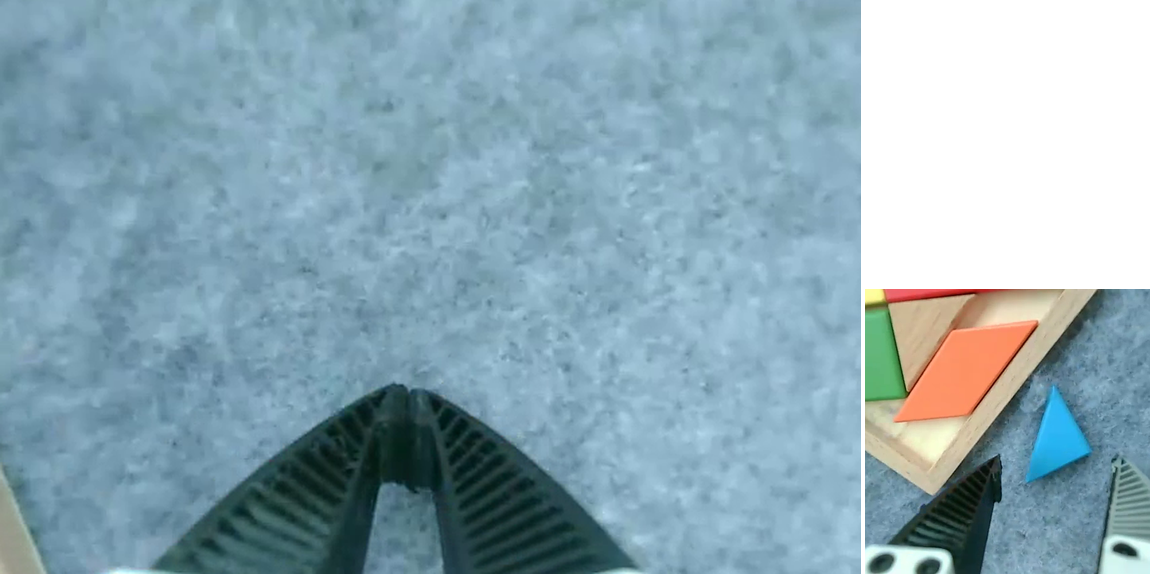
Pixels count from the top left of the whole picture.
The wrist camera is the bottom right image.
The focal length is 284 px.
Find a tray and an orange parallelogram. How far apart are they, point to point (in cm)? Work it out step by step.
Tray: at (872, 442), depth ~ 13.2 cm
Orange parallelogram: at (966, 366), depth ~ 11.8 cm
Difference across the image ~ 5.6 cm
Depth difference = 13.2 - 11.8 = 1.4 cm
Distance = sqrt(difference across the image**2 + depth difference**2) = sqrt(5.6**2 + 1.4**2) = 5.8 cm
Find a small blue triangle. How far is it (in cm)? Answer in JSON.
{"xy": [1057, 436], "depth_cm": 12.7}
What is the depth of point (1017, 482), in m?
0.14
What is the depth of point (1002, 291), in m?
0.12
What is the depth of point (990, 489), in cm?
11.4
